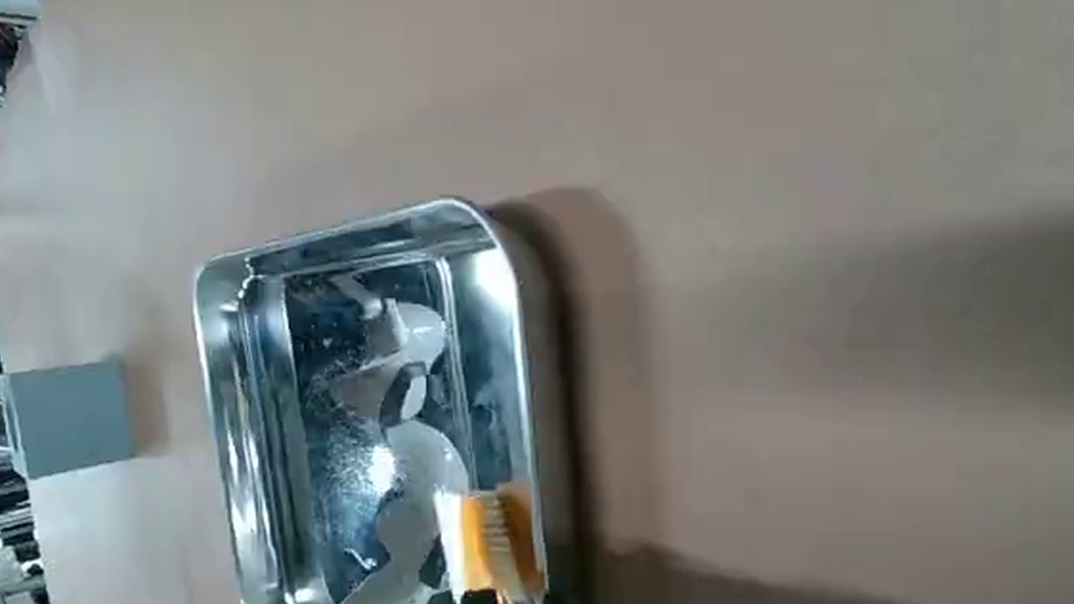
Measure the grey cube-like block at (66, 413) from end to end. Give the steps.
Physical span ≈ 8.8 cm
Opposite edges: (59, 367), (75, 469)
Apparent span = √((75 - 59)² + (469 - 367)²) = 103 px
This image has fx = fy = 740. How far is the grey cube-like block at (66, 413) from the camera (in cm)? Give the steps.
Distance = focal length · physical span / apparent span = 740 · 8.8 / 103 = 63.2 cm
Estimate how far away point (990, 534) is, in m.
0.126
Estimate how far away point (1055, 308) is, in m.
0.114
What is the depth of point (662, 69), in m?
0.165
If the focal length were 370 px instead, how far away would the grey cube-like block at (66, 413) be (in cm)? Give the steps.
Distance = focal length · physical span / apparent span = 370 · 8.8 / 103 = 31.6 cm
